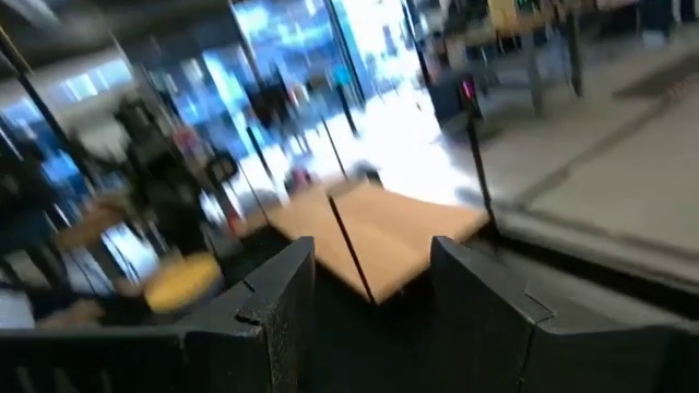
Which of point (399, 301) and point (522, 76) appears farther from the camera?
point (522, 76)

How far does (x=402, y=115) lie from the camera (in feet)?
14.77

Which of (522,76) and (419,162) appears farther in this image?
(522,76)

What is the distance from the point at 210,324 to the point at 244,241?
27.52 inches

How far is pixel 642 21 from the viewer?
384.5 cm

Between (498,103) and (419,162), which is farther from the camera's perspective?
(498,103)

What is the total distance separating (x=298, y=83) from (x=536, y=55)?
2.58m

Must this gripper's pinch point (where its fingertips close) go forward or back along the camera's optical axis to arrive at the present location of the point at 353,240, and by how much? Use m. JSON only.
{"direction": "forward", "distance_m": 0.407}

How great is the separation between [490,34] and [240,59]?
2.65m

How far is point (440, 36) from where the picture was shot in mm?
4032

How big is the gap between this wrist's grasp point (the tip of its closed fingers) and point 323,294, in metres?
0.41

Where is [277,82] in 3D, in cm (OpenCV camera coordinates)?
(-78.0, -124.1, 392.7)

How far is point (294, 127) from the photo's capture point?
4087 mm

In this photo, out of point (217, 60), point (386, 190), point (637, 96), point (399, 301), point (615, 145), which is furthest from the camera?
point (217, 60)

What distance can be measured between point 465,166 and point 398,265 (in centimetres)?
255.7

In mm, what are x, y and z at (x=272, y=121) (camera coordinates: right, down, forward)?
(-850, -815, 3976)

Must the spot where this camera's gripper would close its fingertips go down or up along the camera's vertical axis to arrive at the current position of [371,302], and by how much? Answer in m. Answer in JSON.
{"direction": "down", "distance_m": 0.103}

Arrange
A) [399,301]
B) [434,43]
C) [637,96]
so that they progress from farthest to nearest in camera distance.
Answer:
[434,43] → [637,96] → [399,301]

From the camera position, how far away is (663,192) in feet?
5.87

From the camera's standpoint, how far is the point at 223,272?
0.64 m

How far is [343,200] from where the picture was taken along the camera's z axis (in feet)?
2.16

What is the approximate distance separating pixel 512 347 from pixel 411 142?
12.195ft

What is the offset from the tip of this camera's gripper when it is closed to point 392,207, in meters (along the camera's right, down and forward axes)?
(0.059, 0.003, 0.456)

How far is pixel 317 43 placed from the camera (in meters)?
4.04

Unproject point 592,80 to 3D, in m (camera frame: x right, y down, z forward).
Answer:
(2.565, -1.202, 3.695)

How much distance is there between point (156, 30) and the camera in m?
3.30

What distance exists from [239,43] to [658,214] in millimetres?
3688
